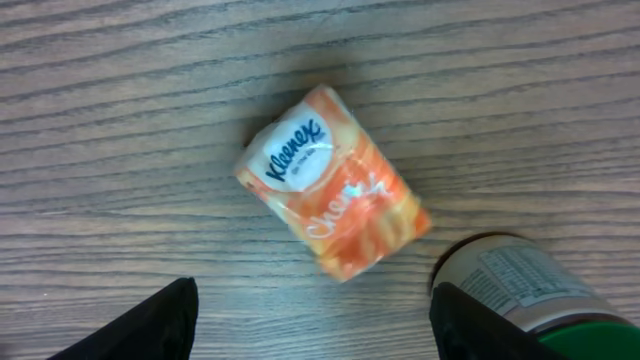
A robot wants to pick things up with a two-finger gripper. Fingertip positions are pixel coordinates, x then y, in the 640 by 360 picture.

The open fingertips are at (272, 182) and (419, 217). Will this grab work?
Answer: No

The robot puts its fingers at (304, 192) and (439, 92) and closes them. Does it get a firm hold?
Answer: No

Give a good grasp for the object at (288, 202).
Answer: [[273, 226], [396, 128]]

